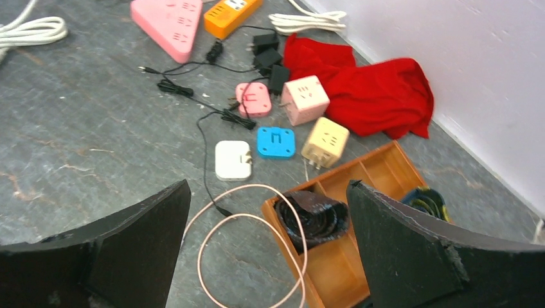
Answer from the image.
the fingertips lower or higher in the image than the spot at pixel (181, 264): higher
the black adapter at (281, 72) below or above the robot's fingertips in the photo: above
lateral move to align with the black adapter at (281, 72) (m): 0.020 right
